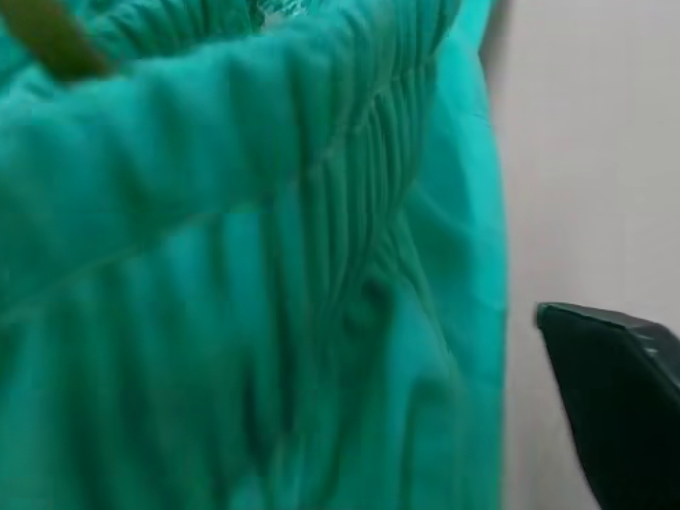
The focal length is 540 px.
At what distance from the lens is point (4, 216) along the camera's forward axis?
113 mm

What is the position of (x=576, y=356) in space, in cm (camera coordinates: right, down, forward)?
(3.8, 1.6, 8.6)

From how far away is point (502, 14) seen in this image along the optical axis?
0.767ft

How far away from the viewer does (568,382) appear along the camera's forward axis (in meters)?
0.088

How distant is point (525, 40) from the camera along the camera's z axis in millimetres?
231

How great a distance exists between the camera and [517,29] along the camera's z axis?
0.232 m

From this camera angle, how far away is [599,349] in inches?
3.09

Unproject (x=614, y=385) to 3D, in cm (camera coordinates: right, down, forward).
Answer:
(3.8, 1.8, 7.4)

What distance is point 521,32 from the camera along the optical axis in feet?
0.761

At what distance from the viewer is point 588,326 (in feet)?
0.272

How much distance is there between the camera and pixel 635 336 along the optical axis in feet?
0.238
